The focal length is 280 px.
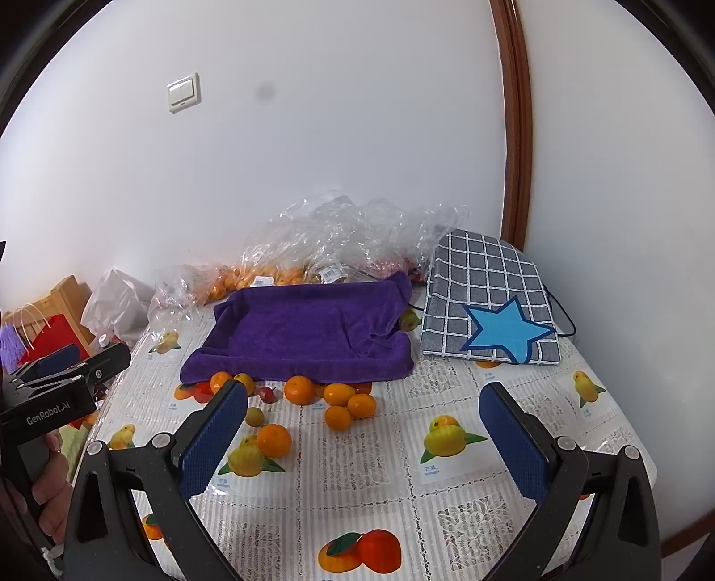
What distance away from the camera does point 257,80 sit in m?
0.436

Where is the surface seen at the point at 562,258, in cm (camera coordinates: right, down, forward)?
(46.1, -10.4, 50.7)

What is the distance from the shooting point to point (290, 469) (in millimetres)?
276

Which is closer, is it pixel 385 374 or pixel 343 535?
pixel 343 535

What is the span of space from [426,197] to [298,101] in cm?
39.0

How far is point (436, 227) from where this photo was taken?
0.516m

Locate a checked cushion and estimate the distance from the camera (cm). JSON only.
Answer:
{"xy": [489, 300], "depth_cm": 47.1}

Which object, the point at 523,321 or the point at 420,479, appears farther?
the point at 523,321

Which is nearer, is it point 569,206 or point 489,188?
point 569,206

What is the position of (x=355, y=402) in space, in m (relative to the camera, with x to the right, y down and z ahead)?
(-0.008, 0.123, 0.331)

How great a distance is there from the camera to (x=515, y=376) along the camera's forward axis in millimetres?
357

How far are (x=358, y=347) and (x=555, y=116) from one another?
658 mm

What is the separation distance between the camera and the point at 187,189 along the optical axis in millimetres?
555

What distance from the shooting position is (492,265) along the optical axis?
20.37 inches

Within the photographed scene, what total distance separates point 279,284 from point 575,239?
657 mm

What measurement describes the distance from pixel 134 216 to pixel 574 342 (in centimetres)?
118.5

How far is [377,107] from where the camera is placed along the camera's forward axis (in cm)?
51.2

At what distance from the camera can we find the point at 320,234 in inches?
24.05
